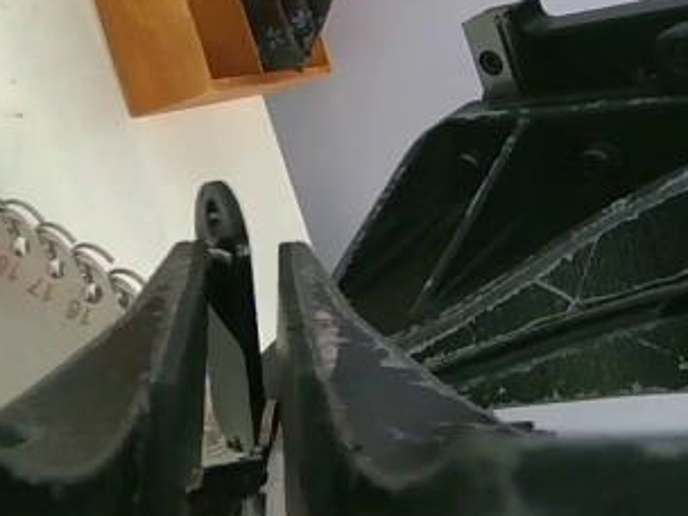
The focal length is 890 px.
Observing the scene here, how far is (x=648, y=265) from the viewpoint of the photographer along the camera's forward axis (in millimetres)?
146

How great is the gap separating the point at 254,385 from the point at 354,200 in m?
0.593

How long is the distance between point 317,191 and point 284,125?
0.203 ft

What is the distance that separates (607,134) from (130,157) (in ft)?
1.039

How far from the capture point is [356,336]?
0.344ft

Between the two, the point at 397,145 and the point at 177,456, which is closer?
the point at 177,456

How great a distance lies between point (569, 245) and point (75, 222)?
28.1 cm

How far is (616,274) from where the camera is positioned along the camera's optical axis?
0.146 meters

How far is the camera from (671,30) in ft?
0.520

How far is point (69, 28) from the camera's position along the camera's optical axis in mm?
409

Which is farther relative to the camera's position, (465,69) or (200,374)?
(465,69)

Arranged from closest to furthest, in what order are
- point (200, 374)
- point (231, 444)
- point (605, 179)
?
point (200, 374) < point (231, 444) < point (605, 179)

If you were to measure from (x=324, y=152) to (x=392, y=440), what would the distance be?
26.11 inches

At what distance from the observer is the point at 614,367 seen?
15.3 centimetres

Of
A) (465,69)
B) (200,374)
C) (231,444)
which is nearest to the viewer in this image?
(200,374)

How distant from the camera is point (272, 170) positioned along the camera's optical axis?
647 millimetres

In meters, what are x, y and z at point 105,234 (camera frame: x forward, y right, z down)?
(0.402, -0.110, -0.011)

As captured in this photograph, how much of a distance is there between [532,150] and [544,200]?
0.033 feet

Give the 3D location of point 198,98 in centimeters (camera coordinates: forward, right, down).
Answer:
(44.7, -7.5, -8.2)

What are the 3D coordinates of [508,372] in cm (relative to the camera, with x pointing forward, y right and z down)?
(15.2, 2.7, 1.8)

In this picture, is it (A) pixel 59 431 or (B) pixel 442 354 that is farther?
(B) pixel 442 354

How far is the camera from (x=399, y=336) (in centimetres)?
15.2

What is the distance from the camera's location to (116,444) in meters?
0.071
